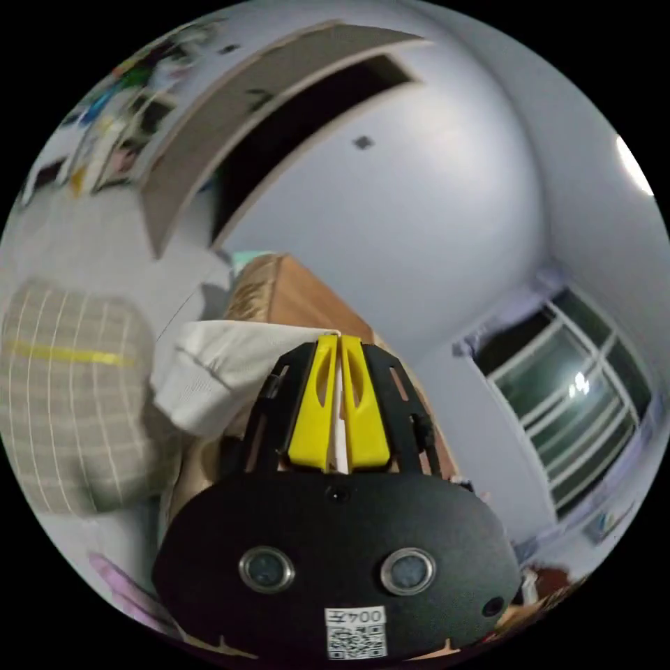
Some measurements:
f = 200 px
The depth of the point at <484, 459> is 1.57 m.
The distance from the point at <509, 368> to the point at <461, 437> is 1.16 m.
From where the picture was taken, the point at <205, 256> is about 1.45 m away.
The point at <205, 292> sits 1.29 m from the camera.
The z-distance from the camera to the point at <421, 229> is 1.64 m.
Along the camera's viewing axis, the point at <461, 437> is 1.87 m out.
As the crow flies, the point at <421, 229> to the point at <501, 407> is 2.21 m.
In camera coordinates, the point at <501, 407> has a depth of 1.79 m.
